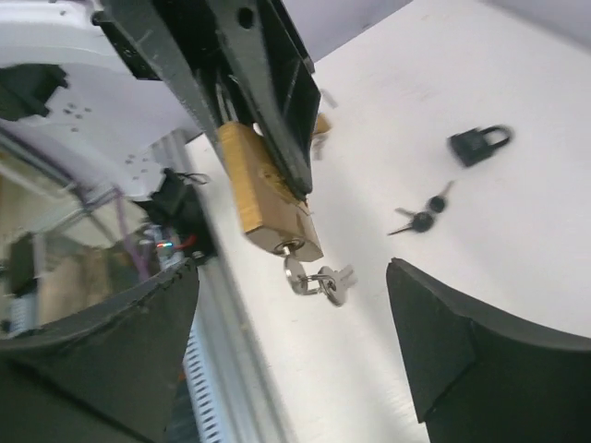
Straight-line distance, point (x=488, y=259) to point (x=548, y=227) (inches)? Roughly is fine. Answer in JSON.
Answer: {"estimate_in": 4}
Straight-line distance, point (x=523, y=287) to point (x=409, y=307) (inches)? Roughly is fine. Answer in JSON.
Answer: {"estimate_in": 16}
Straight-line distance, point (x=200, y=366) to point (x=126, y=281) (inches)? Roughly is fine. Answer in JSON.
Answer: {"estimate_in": 24}
